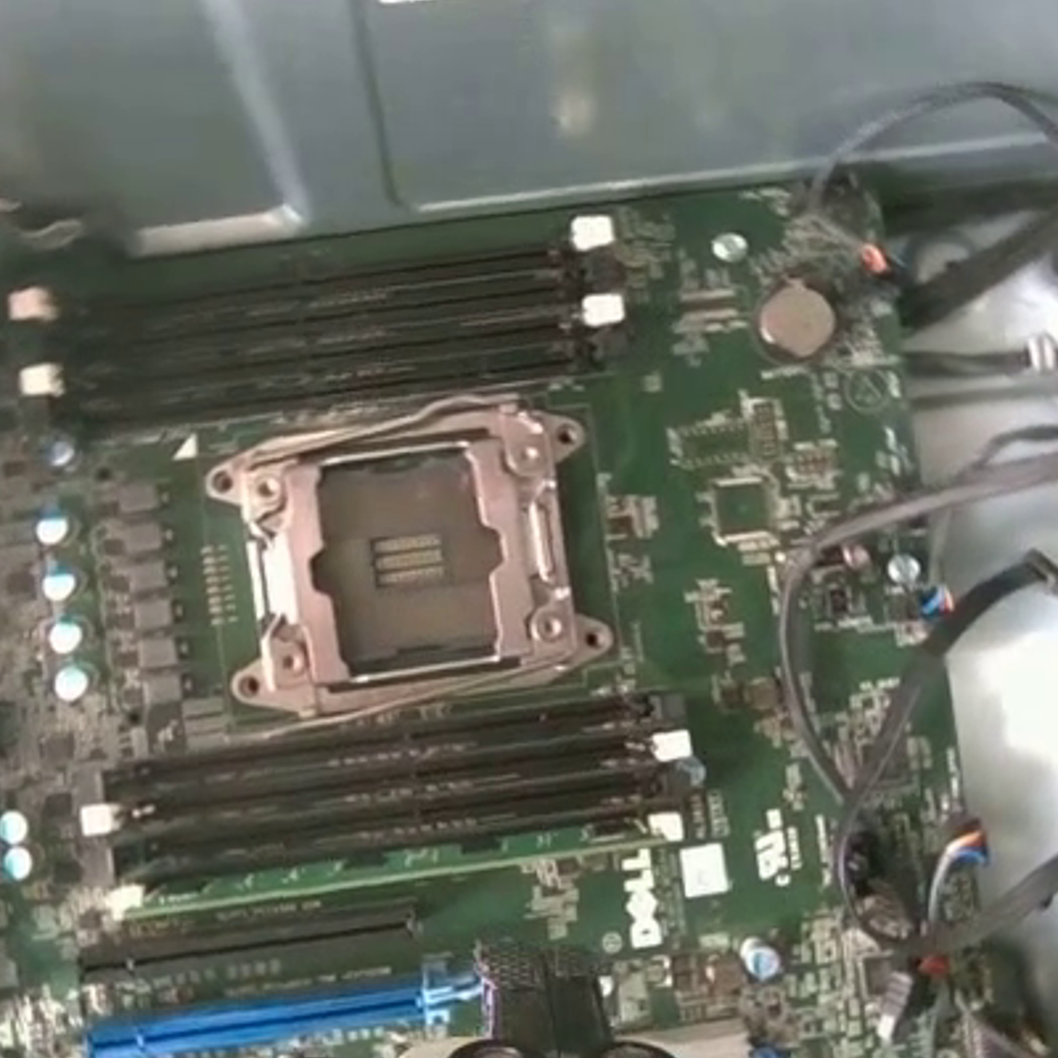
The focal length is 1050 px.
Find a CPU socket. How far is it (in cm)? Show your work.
Position in the image: (403, 535)
Opposite edges: (255, 579), (562, 536)
Size in the image = √((562 − 255)² + (579 − 536)²) = 310 px
True size ≈ 8.3 cm
Depth = focal length × true size / size in the image = 1050 × 8.3 / 310 = 28.1 cm
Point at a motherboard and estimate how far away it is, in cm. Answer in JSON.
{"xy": [302, 596], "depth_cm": 27.6}
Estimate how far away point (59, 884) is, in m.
0.281
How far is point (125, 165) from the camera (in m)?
0.239
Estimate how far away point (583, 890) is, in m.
0.284
